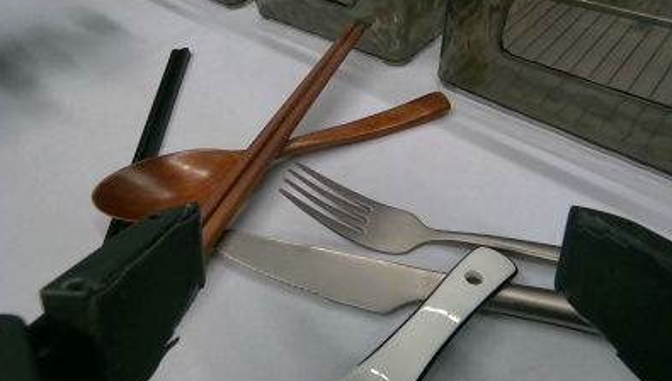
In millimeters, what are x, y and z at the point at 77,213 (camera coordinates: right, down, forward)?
(-133, 12, 191)

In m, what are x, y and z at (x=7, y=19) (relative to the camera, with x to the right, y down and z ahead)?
(-0.336, -0.175, 0.380)

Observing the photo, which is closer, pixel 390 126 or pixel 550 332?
pixel 550 332

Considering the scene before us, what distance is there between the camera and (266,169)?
177 mm

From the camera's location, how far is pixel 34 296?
0.162 m

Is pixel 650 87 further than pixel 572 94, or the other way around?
pixel 572 94

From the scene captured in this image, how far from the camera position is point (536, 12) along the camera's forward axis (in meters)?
0.157

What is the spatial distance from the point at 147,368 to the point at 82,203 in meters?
0.167

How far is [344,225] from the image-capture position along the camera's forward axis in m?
0.163

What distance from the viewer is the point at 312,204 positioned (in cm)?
17.3

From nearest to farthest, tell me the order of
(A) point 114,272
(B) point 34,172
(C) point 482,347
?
(A) point 114,272 < (C) point 482,347 < (B) point 34,172

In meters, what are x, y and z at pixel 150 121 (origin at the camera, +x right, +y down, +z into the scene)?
(-0.113, -0.042, 0.226)

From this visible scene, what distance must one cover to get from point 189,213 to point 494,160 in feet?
0.480

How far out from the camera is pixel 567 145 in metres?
0.180

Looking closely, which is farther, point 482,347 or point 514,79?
point 514,79

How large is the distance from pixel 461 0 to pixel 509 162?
8.2cm

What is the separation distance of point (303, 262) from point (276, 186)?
0.158 feet

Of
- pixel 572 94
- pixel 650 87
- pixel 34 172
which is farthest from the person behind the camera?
pixel 34 172

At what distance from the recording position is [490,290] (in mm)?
126

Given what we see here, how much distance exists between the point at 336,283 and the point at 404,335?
36 mm

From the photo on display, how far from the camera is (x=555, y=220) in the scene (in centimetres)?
15.2

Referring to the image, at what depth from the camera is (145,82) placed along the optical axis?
10.48 inches

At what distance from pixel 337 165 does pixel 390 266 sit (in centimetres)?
6.3
